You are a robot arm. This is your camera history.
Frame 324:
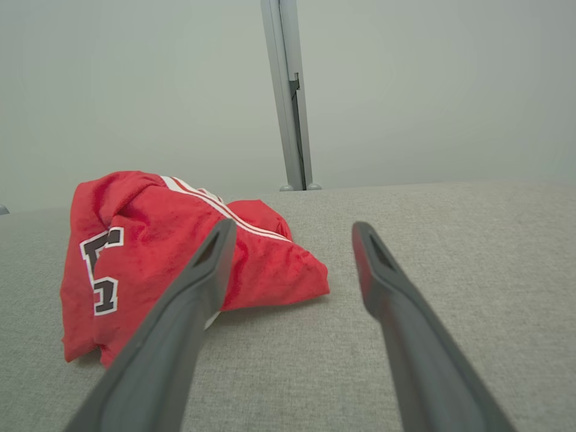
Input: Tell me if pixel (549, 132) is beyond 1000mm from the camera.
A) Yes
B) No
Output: B
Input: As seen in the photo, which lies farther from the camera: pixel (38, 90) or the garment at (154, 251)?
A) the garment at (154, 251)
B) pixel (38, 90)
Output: B
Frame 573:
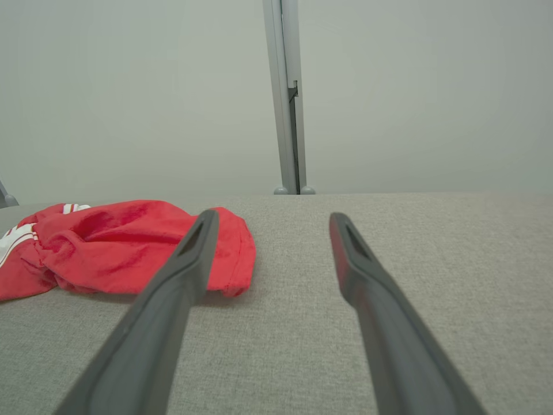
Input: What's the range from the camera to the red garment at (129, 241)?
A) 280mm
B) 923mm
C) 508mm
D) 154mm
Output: A
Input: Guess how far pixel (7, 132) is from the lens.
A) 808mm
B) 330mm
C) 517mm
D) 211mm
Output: A
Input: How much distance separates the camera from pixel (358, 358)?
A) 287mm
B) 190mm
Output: B
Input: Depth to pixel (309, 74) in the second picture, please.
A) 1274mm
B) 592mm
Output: B
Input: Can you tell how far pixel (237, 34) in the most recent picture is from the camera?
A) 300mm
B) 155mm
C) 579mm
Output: C
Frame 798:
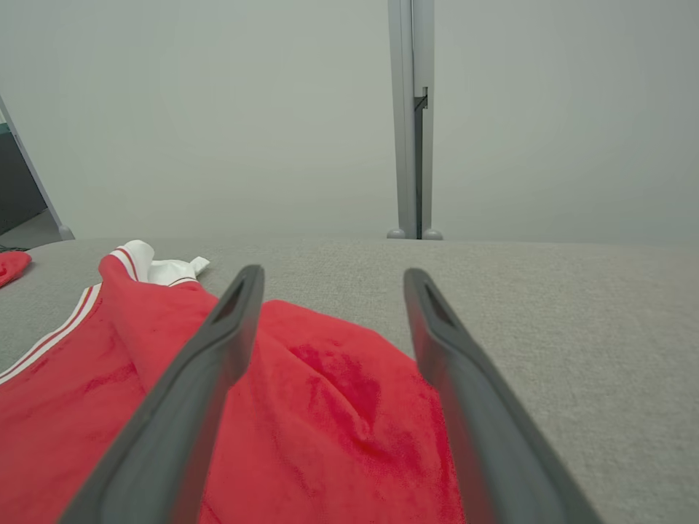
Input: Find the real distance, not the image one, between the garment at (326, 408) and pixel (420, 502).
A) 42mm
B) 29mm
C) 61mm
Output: C
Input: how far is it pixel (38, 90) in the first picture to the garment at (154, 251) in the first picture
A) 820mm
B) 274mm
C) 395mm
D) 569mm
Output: A
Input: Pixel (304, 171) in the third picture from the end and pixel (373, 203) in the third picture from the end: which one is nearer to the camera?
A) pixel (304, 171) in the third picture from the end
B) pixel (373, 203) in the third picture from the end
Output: B
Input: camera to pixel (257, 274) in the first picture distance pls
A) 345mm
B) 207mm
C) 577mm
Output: B
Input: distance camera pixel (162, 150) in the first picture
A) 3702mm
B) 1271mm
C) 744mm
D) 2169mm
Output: C
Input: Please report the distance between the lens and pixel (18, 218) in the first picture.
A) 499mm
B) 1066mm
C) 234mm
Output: A
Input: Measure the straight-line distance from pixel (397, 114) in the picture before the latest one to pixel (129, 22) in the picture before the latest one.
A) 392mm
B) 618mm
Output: B
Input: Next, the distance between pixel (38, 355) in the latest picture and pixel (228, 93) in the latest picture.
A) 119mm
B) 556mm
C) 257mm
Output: B
